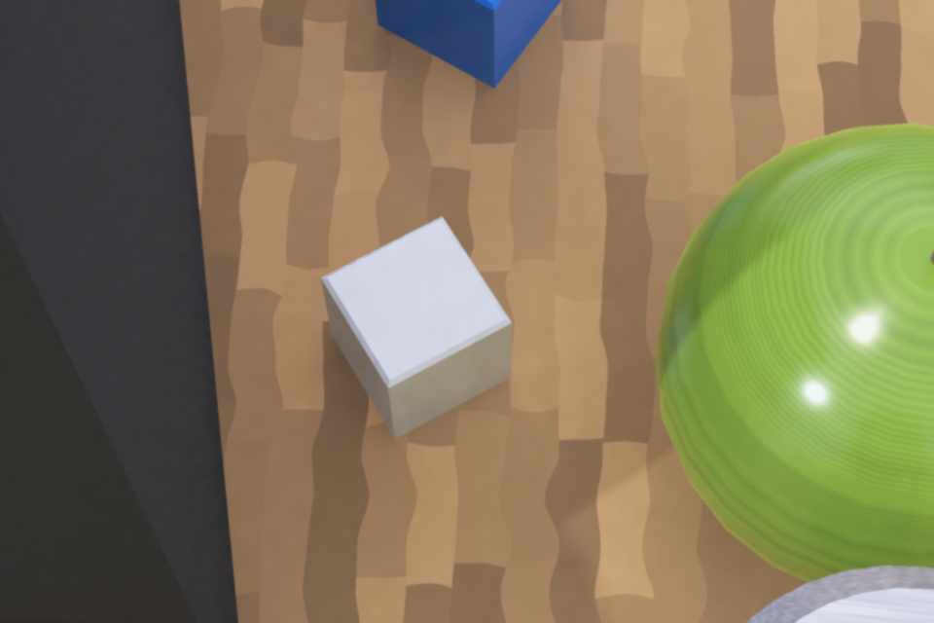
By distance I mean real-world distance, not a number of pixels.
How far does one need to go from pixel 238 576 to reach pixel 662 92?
0.134 meters

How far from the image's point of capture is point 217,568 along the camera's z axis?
12.89 inches

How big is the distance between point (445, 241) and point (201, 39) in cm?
8.7

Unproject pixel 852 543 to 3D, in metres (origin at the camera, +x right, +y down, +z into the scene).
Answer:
(0.061, 0.037, 0.305)

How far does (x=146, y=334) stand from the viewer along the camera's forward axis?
0.892 feet

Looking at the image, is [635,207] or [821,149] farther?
[635,207]

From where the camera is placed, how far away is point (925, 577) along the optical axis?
217mm

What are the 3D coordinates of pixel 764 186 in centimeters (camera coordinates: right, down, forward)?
(4.9, -2.1, 31.9)

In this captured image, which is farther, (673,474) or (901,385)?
(673,474)

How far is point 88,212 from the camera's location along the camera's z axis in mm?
230

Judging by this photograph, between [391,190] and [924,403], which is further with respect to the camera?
[391,190]

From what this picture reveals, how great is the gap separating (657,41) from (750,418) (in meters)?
0.127

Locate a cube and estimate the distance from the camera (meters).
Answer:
(418, 326), 0.350 meters

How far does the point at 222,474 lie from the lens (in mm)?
361

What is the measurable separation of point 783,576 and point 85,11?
0.173 metres

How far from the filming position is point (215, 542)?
0.330 metres

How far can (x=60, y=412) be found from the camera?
214mm

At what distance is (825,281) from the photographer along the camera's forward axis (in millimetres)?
299
